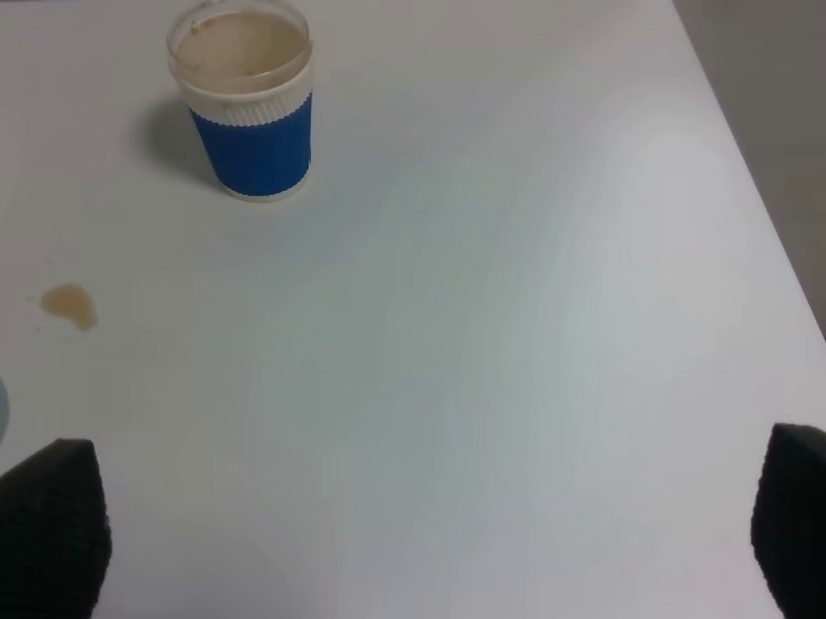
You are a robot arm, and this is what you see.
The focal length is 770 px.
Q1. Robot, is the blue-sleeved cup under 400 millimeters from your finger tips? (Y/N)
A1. Y

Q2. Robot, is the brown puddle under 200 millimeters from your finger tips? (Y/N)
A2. N

